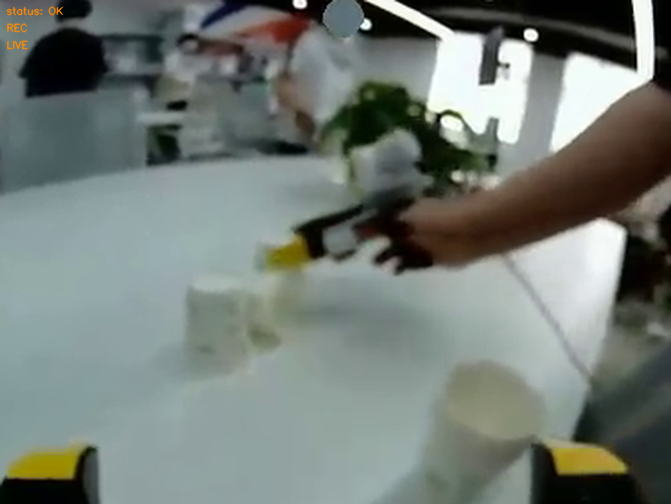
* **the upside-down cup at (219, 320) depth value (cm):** 31.6
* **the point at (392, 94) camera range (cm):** 86.8
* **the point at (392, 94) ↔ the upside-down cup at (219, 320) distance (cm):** 74.7
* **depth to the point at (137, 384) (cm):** 29.5
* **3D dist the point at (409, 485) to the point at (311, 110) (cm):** 144.2
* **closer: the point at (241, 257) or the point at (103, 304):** point at (103, 304)
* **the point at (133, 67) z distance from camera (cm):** 387.8
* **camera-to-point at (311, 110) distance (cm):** 147.0
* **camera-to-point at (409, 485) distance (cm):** 24.7
